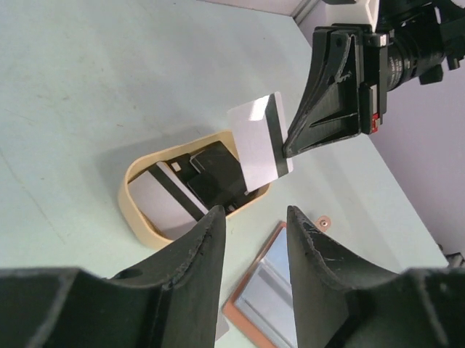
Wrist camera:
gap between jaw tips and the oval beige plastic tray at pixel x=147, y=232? 18.7 centimeters
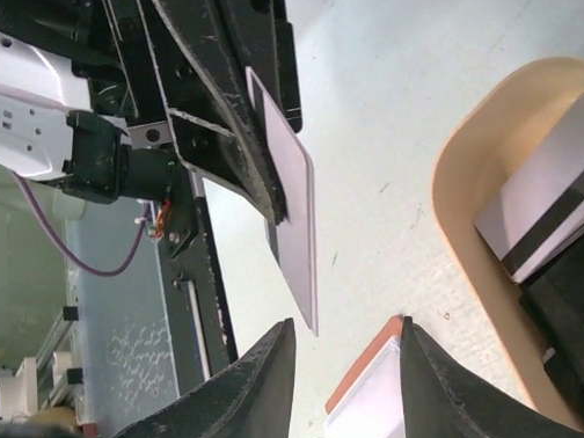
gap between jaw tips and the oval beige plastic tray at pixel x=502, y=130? 17.2 centimeters
